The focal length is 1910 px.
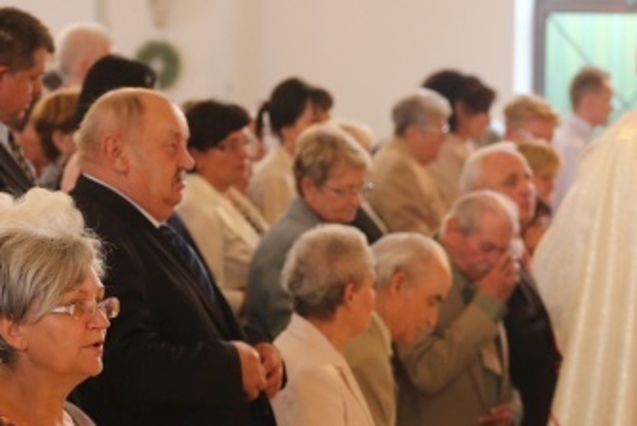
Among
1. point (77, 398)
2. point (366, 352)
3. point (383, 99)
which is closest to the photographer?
point (77, 398)

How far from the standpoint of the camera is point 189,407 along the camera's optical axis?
4.70 meters

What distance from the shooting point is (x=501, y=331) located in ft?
21.7

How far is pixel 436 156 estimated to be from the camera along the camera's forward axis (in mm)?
8845

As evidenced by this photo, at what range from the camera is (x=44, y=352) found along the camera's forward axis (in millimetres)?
3672

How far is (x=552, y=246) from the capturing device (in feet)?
21.6

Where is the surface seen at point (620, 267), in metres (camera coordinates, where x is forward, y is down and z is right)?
(6.44, 0.18, 1.01)

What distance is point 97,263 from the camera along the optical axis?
3.82 metres

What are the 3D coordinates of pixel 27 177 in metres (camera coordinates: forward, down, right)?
(5.50, -0.10, -0.84)

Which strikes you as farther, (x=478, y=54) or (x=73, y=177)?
(x=478, y=54)

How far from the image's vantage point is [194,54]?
13.0 m

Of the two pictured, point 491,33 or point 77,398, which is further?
point 491,33

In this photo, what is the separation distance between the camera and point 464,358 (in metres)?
6.12

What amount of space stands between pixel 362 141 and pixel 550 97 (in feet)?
23.0

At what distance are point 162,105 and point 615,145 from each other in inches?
87.6

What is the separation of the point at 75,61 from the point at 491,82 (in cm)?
618

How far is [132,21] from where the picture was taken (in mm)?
13016

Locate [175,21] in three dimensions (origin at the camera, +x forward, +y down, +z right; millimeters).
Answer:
(13035, -1304, -973)

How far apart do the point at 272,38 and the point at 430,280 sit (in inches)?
333

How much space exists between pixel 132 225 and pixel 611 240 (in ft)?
7.46

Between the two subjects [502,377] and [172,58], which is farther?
[172,58]

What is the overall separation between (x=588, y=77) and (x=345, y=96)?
2.65m

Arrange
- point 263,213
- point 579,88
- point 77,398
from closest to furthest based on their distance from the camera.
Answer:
point 77,398
point 263,213
point 579,88
